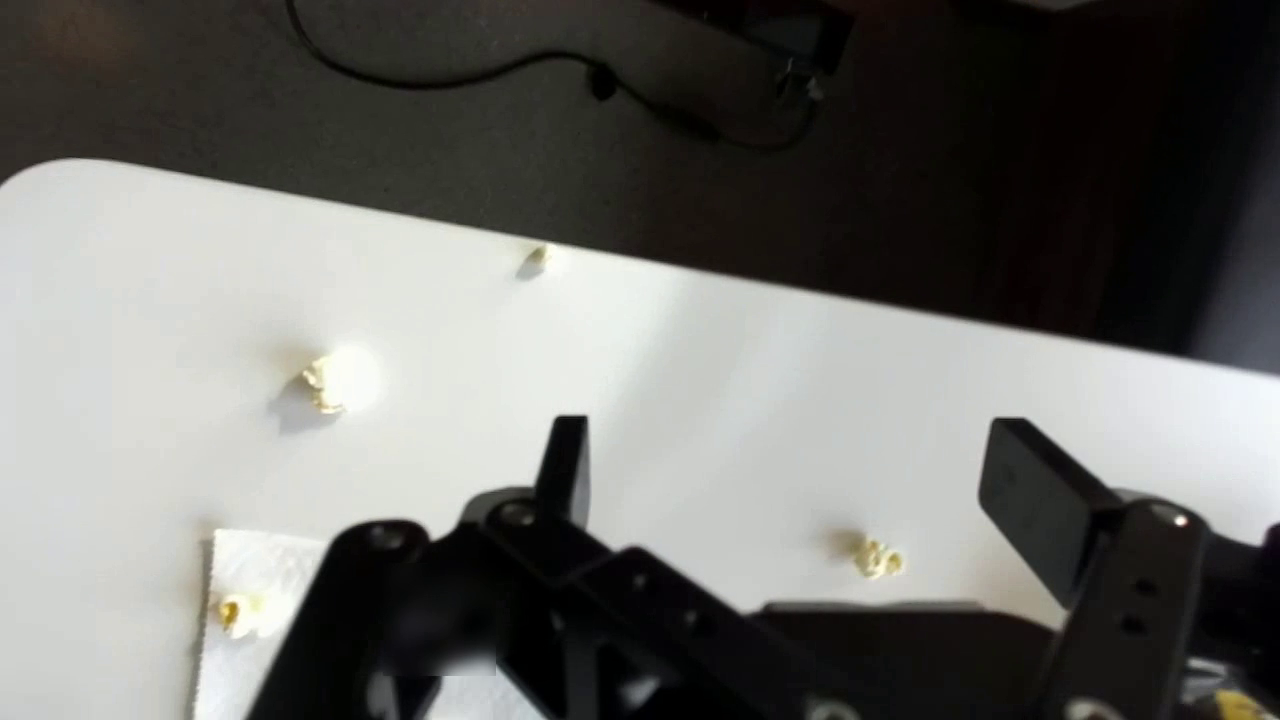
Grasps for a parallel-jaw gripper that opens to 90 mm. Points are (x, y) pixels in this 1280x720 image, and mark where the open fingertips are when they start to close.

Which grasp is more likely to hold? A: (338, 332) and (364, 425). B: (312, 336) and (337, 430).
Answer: B

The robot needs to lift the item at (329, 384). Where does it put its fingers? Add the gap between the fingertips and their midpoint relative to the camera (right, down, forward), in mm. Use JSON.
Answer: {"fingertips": [[296, 321], [355, 445]], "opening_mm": 55, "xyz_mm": [-128, 9, 296]}

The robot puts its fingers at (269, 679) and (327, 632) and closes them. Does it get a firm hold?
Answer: No

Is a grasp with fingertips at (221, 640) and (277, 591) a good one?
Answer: Yes

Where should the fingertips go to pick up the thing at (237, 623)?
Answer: [[215, 635], [275, 591]]

